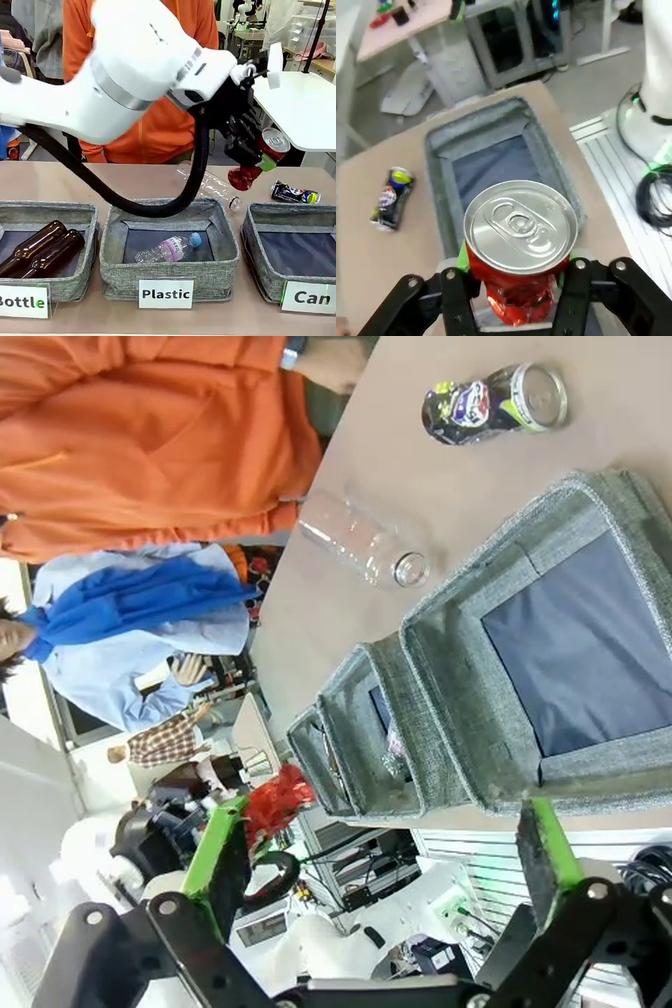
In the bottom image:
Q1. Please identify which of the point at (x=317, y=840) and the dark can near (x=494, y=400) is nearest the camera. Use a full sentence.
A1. Between the point at (x=317, y=840) and the dark can near (x=494, y=400), the one that comes first in depth is the dark can near (x=494, y=400).

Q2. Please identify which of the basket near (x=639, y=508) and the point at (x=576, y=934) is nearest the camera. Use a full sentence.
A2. Between the basket near (x=639, y=508) and the point at (x=576, y=934), the one that comes first in depth is the point at (x=576, y=934).

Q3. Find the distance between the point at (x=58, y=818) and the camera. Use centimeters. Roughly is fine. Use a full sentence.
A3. The z-distance from the camera to the point at (x=58, y=818) is 403 centimeters.

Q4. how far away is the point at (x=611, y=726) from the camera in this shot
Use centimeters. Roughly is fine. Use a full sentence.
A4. The point at (x=611, y=726) sits 39 centimeters from the camera.

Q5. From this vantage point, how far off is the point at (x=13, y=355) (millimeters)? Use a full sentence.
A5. The depth of the point at (x=13, y=355) is 460 millimeters.

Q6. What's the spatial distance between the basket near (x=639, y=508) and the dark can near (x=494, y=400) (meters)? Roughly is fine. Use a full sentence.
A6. In the real scene, the basket near (x=639, y=508) and the dark can near (x=494, y=400) are separated by 0.14 meters, point to point.

